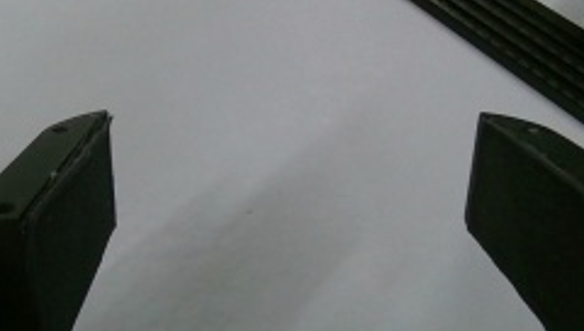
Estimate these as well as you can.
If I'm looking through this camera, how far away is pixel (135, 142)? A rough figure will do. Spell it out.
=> Fourteen centimetres.
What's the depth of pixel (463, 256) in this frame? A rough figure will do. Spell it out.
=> Fourteen centimetres.
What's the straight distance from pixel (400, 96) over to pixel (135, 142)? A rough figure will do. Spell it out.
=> Eight centimetres.
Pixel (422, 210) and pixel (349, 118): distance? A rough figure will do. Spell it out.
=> Three centimetres.
